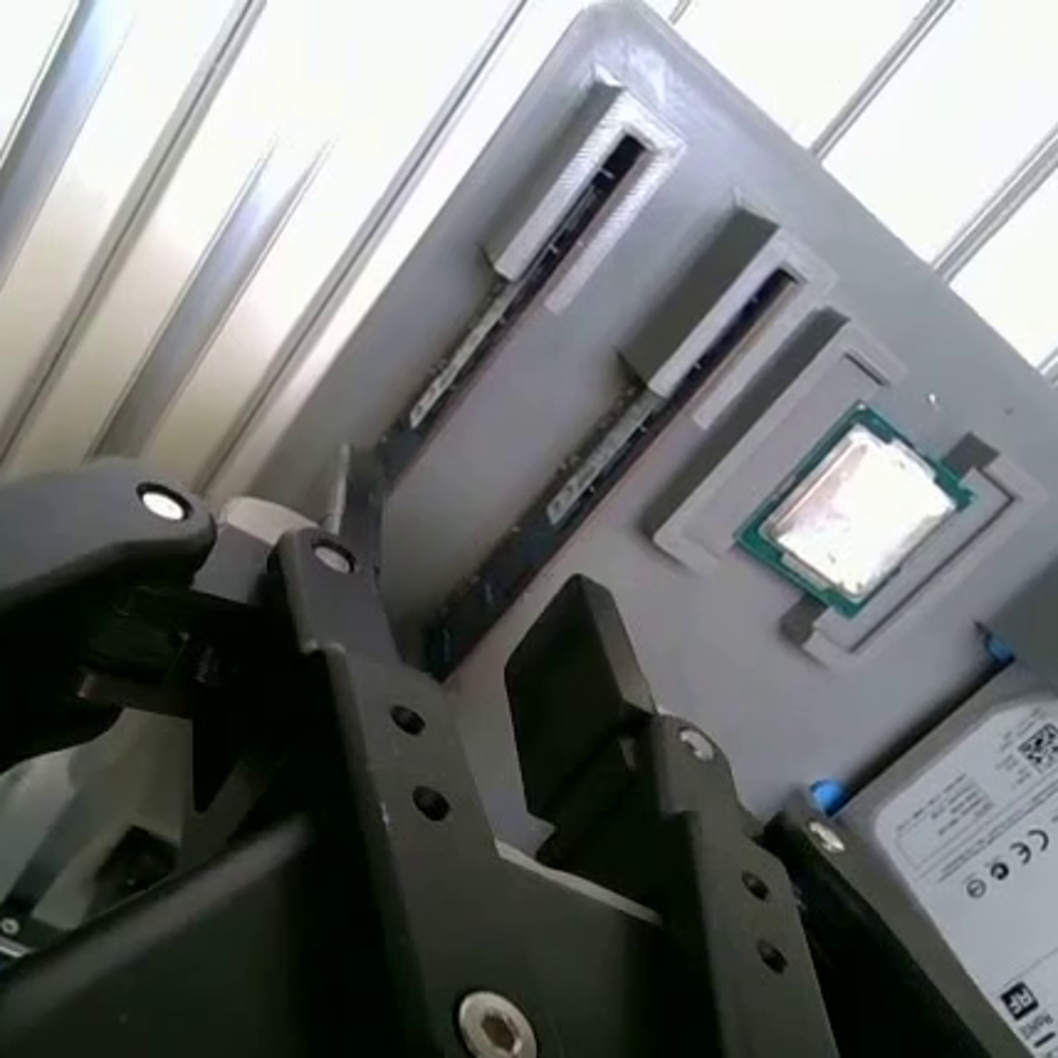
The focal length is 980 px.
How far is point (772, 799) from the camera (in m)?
0.257
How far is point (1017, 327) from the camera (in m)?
0.205
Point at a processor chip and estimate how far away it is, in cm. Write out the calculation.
Location: (861, 505)
Endpoints: (789, 577), (913, 453)
Size in pixels = √((913 - 789)² + (577 - 453)²) = 175 px
Real size ≈ 3.5 cm
Depth = focal length · real size / size in pixels = 980 · 3.5 / 175 = 19.6 cm
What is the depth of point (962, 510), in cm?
20.7
